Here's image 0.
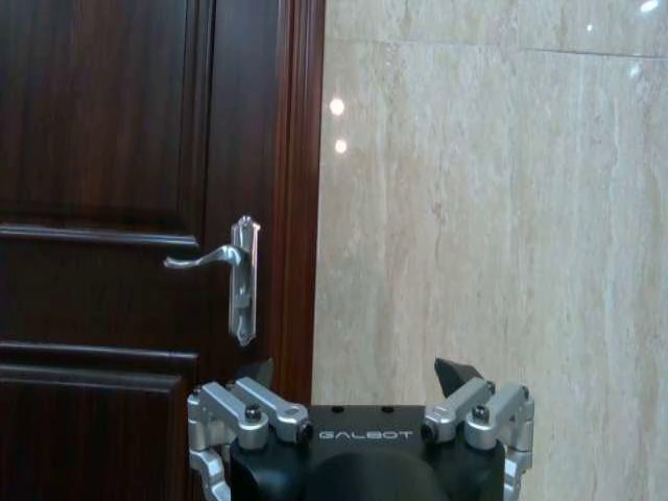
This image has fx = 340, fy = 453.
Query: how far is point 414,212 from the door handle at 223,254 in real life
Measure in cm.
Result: 26.8 centimetres
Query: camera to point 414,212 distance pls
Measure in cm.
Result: 42.7 centimetres
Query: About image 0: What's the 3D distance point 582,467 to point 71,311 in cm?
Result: 74.9 centimetres
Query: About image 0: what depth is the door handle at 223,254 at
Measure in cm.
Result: 48.1 centimetres
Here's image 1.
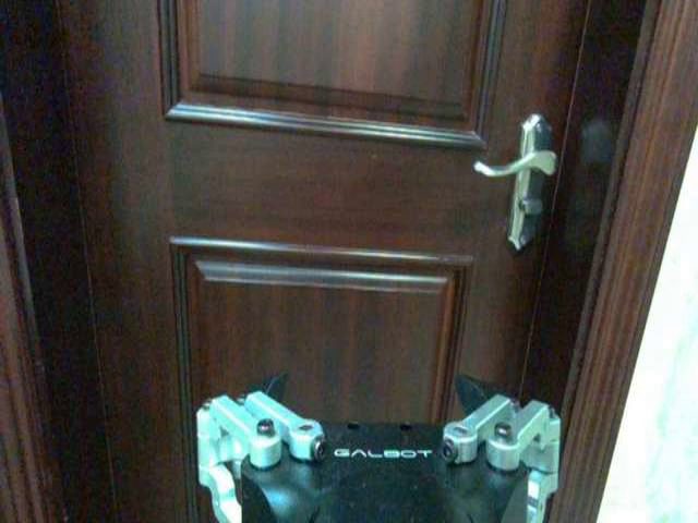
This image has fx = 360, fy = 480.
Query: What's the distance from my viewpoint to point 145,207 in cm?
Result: 49.5 centimetres
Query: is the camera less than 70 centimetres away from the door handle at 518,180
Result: yes
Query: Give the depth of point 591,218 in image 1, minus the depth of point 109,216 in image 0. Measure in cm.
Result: -7.1 centimetres
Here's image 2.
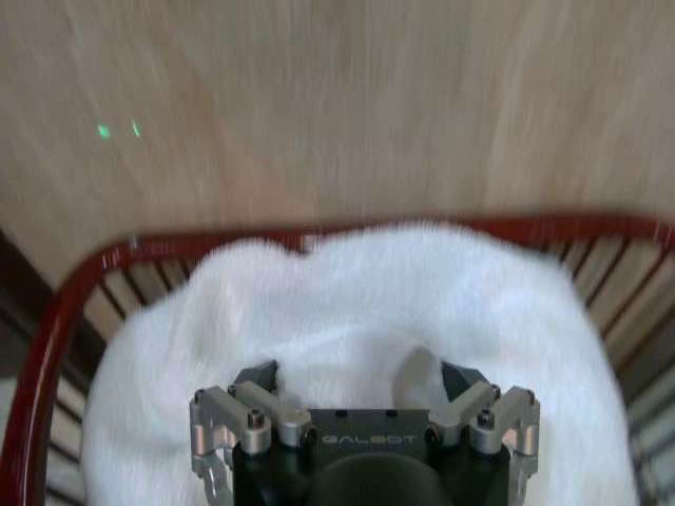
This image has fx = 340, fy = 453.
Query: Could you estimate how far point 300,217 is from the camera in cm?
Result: 23.1 centimetres
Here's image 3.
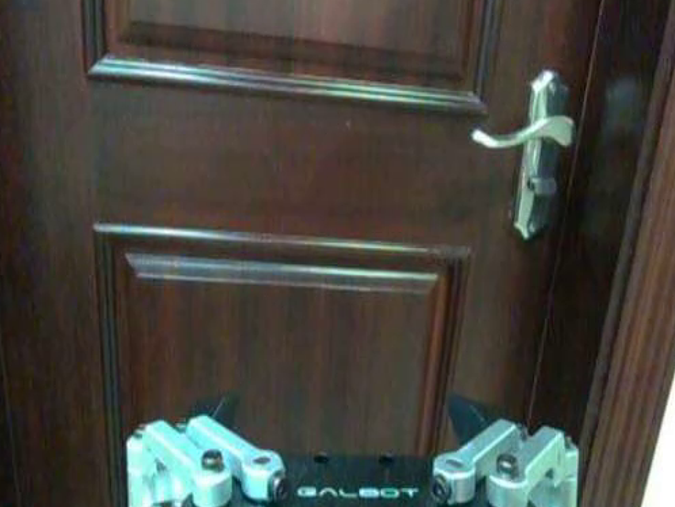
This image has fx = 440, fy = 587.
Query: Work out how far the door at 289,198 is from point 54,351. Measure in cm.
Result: 32.0 centimetres
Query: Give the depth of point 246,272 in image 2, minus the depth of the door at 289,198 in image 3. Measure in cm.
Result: -30.7 centimetres
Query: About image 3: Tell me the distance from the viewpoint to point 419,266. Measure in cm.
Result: 55.3 centimetres
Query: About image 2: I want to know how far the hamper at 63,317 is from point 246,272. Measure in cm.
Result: 12.5 centimetres
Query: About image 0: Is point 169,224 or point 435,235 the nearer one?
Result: point 435,235
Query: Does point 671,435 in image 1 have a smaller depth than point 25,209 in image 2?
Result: no
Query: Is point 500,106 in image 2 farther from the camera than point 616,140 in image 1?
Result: no
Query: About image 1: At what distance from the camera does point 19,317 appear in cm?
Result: 40.7 centimetres
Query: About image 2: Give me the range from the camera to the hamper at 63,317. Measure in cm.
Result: 22.1 centimetres
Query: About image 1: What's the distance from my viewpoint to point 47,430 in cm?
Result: 45.0 centimetres
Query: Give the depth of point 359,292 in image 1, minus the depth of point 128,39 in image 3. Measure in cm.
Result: 8.5 centimetres
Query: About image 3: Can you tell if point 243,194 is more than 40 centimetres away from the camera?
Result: yes
